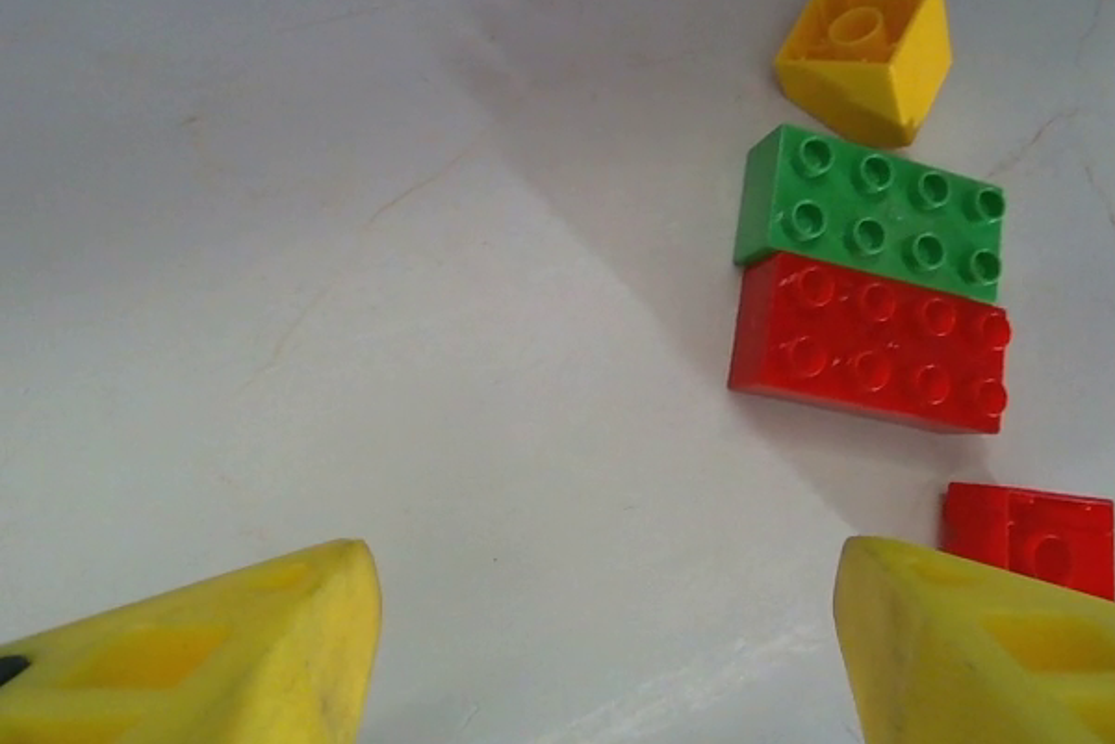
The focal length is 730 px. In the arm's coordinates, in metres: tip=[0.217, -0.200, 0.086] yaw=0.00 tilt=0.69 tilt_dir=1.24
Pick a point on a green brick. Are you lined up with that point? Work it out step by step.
Green brick: pixel (830, 199)
Going straight down, the gripper lands at: (521, 524)
Error right in the picture ≈ 0.070 m
Error up in the picture ≈ 0.073 m
Picture right, in the arm's axes = (cos(yaw), sin(yaw)) = (cos(0.00), sin(0.00)) = (1.000, 0.000)
Picture up, in the arm's axes = (-sin(yaw), cos(yaw)) = (0.000, 1.000)
Move = error right × picture right + error up × picture up = 0.070 × (1.000, 0.000) + 0.073 × (0.000, 1.000) = (0.070, 0.073) m
Target = tip + move = (0.217, -0.200) + (0.070, 0.073) = (0.287, -0.127) m
Length of the move = √(0.070² + 0.073²) = 0.101 m
Lined up (within 0.02 m)? 0.101 ≥ 0.02, so no
